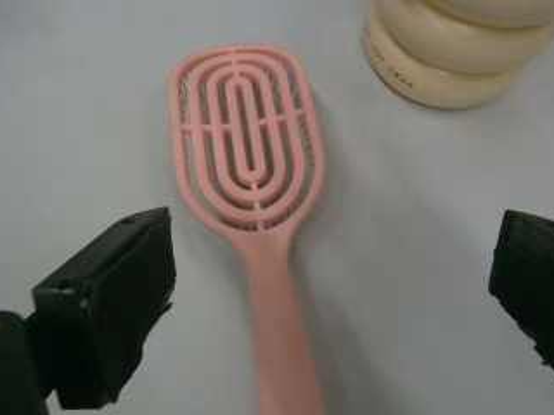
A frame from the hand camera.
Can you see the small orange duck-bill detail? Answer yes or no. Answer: no
Quick one: depth of the brush located at (246, 146)? Use cm. Answer "absent" if you can't see it. Answer: 19.1
